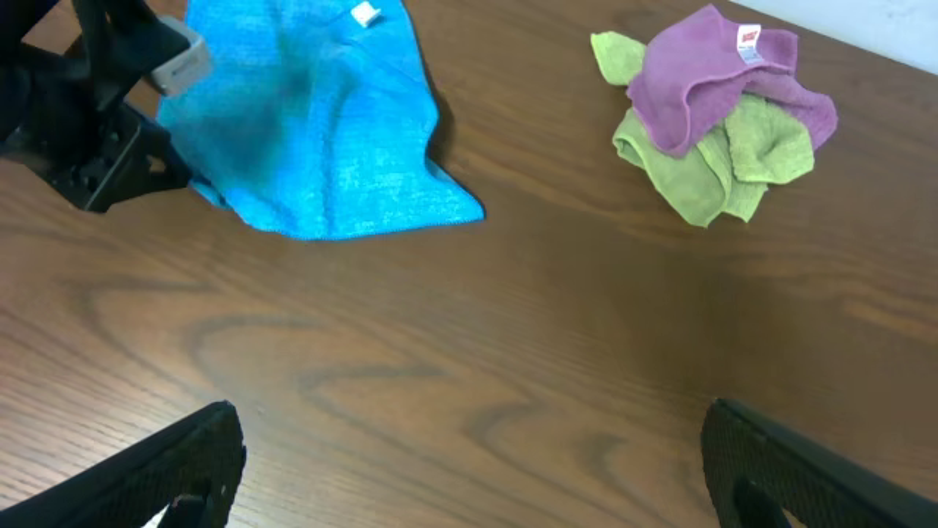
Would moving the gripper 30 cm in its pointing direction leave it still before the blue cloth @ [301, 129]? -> Yes.
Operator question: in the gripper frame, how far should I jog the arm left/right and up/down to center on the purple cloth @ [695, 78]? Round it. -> To line the gripper up with the purple cloth @ [695, 78] in its own frame, it should move 20 cm right and 5 cm up.
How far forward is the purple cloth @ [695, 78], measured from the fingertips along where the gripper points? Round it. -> 37 cm in the pointing direction.
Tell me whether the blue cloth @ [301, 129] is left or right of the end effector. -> Going by the photo, left.
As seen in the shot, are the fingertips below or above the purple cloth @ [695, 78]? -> The fingertips appear below the purple cloth @ [695, 78] in the shot.
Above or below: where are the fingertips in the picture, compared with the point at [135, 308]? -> The fingertips appear below the point at [135, 308] in the picture.
